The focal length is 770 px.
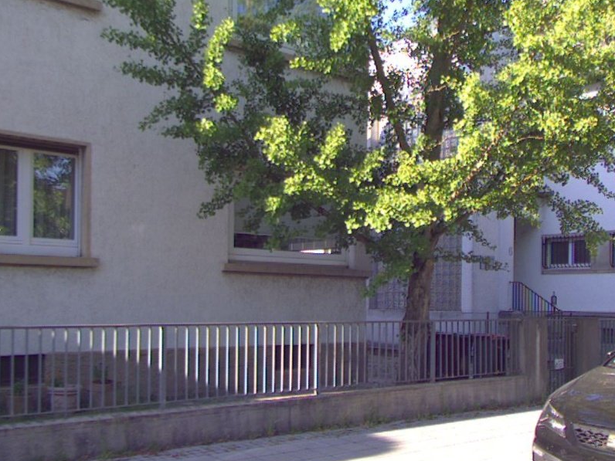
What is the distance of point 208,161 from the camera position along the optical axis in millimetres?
9148

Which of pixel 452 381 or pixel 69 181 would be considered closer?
pixel 452 381

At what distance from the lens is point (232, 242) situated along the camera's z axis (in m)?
13.5

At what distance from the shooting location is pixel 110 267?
973 centimetres

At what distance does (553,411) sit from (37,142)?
683cm

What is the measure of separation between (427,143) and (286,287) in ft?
10.3

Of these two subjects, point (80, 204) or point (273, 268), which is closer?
point (80, 204)

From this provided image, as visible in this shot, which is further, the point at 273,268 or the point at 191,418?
the point at 273,268

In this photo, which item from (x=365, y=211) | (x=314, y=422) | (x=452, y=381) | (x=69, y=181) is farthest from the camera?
(x=69, y=181)

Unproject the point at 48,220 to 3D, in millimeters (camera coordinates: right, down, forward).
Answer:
(-3329, -114, 9906)

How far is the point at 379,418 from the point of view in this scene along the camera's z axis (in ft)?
27.8

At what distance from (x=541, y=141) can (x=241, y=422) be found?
601 centimetres

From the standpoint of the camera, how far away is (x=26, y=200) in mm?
9337

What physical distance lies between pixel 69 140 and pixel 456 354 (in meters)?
5.43

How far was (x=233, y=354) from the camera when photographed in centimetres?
1080

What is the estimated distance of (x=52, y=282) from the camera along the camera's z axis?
9.25 meters

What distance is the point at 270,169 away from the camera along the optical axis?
31.1ft

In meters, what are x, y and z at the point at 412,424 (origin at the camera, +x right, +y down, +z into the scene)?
(1.14, 2.05, 8.25)

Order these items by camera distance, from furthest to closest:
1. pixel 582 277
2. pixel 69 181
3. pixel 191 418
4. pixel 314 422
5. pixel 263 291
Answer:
pixel 582 277, pixel 263 291, pixel 69 181, pixel 314 422, pixel 191 418

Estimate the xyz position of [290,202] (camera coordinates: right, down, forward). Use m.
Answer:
(-0.20, -0.29, 8.65)

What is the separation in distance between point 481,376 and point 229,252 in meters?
3.92

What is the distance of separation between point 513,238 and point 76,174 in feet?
49.7

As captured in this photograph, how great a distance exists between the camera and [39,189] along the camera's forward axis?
32.2 feet
